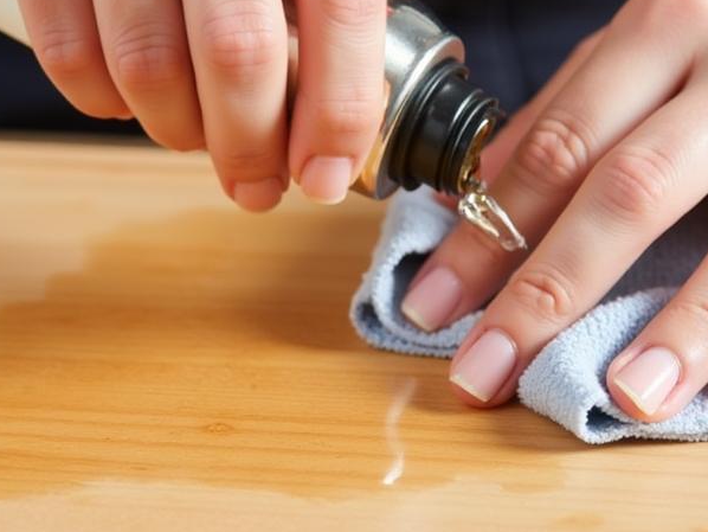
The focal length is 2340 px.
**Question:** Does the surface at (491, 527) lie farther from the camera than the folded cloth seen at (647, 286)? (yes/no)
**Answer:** No.

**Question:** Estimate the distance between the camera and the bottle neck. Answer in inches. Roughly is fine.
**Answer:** 23 inches, roughly.

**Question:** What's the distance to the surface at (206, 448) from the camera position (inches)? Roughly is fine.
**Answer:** 22 inches from the camera.

